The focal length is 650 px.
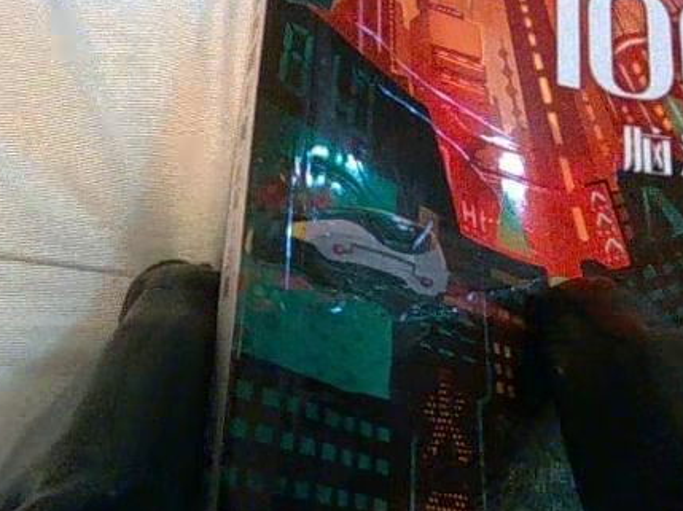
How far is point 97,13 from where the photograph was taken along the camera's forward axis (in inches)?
4.04

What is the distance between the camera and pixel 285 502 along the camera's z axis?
7.3 centimetres

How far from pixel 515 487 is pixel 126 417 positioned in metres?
0.06

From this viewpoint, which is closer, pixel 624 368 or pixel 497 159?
pixel 624 368

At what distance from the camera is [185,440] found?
0.211 ft

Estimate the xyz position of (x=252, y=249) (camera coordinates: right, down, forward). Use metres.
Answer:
(-0.011, -0.001, 0.081)

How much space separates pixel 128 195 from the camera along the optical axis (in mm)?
98

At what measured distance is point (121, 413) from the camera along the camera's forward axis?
62 mm

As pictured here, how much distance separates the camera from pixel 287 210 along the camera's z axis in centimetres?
8.4

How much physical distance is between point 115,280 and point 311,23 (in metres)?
0.05

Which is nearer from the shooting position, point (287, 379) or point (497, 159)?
point (287, 379)

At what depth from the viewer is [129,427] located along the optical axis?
6.1 centimetres

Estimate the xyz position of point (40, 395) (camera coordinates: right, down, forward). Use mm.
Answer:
(-41, 19, 88)

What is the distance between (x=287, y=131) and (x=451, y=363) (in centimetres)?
3.9

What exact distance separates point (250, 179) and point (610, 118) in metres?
0.07

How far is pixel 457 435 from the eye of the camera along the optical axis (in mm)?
89

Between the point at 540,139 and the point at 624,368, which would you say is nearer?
the point at 624,368

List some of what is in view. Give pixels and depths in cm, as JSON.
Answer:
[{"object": "cover", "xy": [492, 113], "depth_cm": 10.5}]
